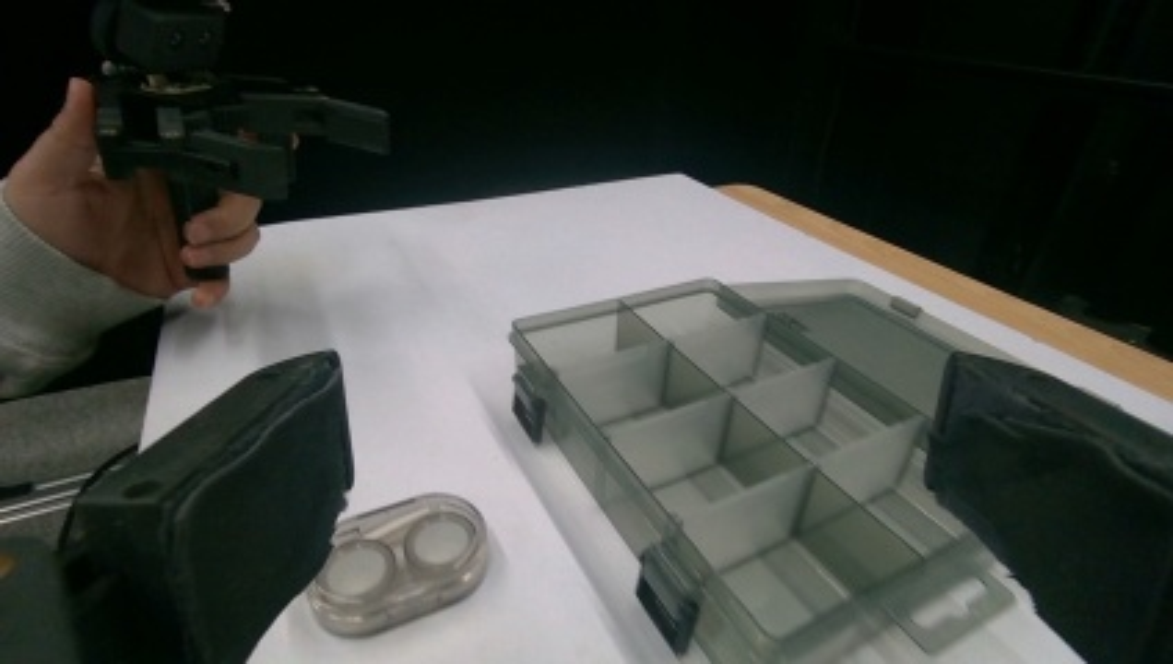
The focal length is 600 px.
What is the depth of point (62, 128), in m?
0.291
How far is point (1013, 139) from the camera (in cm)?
120.1
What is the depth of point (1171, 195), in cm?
120.5
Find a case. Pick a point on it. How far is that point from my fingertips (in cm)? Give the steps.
Where the fingertips would meet: at (633, 367), depth: about 11.2 cm
Case: at (402, 563), depth: about 21.1 cm
Forward = object depth - fingertip depth = 21.1 - 11.2 = 9.9 cm
Right of the fingertips: about -7.3 cm
Down from the fingertips: about 7.5 cm
Distance = sqrt(forward^2 + right^2 + down^2) = sqrt(9.9^2 + (-7.3)^2 + 7.5^2) = 14.4 cm
